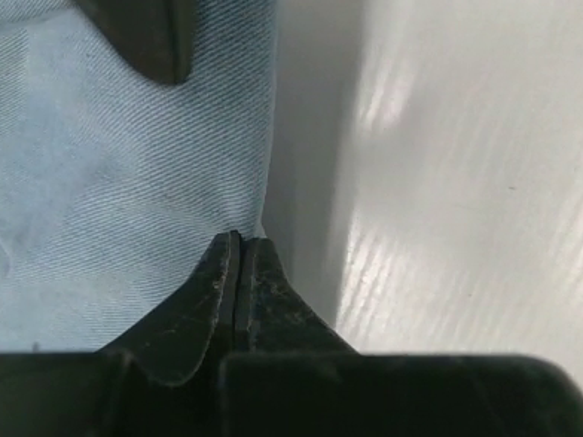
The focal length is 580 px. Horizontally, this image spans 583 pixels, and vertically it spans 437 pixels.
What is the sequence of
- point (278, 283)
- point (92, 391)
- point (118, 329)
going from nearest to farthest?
point (92, 391)
point (278, 283)
point (118, 329)

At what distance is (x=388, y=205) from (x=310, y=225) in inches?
1.10

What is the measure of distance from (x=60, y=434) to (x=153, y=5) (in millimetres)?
80

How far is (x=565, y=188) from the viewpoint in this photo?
172 mm

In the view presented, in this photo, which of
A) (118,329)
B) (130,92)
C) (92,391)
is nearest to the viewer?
(92,391)

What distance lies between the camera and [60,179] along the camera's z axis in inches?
7.20

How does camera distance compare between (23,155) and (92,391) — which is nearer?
(92,391)

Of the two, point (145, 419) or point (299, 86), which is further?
point (299, 86)

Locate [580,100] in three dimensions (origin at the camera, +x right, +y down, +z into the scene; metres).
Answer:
(0.081, -0.033, 0.164)

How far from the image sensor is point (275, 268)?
118mm

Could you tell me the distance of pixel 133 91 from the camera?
0.159 m

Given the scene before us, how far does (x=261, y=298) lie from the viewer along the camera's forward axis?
10.0 centimetres

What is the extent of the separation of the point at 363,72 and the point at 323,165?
33 mm

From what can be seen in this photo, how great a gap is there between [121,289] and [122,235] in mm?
18

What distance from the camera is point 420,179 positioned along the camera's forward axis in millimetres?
184

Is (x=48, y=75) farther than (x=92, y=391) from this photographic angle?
Yes

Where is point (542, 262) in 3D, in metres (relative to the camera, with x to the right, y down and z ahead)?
(0.076, 0.013, 0.180)

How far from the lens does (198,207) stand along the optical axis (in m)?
0.166

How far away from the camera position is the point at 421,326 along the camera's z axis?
0.198 m

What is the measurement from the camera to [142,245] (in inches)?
6.80

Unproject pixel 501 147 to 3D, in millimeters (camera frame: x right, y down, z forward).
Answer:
(62, -21, 174)

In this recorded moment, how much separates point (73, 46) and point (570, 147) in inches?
5.83

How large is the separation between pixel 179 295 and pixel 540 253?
0.123m
